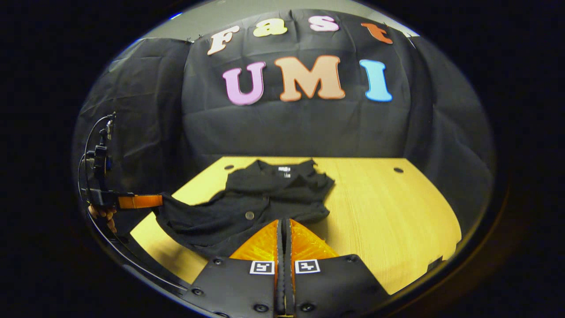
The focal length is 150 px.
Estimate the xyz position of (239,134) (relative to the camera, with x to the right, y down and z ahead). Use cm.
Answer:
(-25.2, -27.3, 86.8)

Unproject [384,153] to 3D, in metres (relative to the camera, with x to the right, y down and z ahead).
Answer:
(0.603, -0.126, 0.669)

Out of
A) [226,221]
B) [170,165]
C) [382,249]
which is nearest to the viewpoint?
[382,249]

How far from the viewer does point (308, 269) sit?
61mm

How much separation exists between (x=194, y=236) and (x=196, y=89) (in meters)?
1.063

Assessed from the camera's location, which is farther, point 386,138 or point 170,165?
point 170,165

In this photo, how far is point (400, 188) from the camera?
385 millimetres

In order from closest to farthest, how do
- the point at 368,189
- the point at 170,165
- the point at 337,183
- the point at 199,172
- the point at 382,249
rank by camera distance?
the point at 382,249
the point at 368,189
the point at 337,183
the point at 170,165
the point at 199,172

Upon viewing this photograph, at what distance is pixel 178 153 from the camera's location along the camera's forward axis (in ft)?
3.150

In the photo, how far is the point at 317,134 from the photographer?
29.27 inches

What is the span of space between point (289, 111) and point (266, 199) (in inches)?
22.47

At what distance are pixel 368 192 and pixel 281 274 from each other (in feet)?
1.457

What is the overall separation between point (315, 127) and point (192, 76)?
100.8 centimetres

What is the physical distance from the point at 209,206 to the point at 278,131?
0.591m

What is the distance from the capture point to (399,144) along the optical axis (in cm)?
61.3

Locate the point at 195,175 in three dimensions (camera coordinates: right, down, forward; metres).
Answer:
(-0.734, 0.026, 1.118)

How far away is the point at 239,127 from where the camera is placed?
84.4 centimetres

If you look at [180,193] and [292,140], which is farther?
[292,140]

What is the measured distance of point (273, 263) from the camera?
69 mm

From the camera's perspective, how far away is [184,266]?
0.624ft

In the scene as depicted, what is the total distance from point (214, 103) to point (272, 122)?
0.436m

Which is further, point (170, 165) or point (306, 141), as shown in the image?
point (170, 165)

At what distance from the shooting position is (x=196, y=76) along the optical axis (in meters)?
0.702
